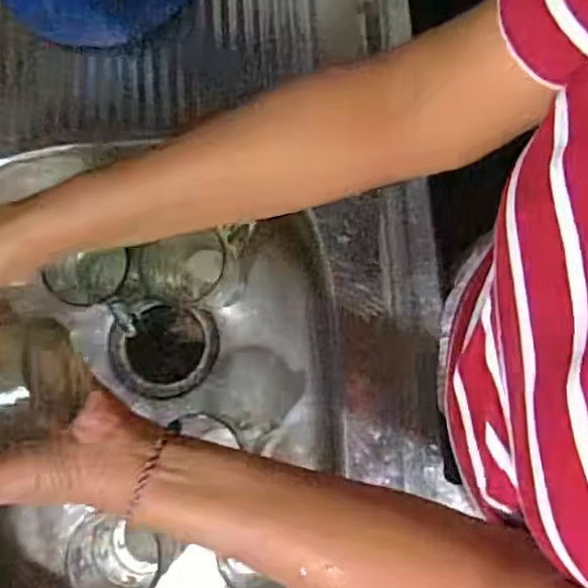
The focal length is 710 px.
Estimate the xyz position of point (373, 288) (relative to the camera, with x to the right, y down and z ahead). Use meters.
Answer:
(0.063, -0.005, 0.543)

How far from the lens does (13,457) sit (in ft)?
1.190

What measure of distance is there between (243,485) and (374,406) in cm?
18.7

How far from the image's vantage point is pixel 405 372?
52.8 centimetres

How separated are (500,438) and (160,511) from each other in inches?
6.90

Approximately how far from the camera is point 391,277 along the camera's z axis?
1.766 feet

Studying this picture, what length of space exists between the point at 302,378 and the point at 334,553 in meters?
0.355

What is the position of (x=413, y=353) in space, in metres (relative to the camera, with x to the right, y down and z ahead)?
(0.090, 0.044, 0.529)

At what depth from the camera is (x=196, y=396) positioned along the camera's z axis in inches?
27.74

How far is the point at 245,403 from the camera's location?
0.703 metres

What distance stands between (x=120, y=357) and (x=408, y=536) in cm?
44.4

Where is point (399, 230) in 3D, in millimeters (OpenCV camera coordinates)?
(82, -49, 533)

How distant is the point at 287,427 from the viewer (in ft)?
2.256

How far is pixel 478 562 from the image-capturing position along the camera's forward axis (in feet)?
1.032

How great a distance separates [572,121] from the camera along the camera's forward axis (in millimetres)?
271

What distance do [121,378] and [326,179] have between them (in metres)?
0.420

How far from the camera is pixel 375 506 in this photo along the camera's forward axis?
35.3 cm
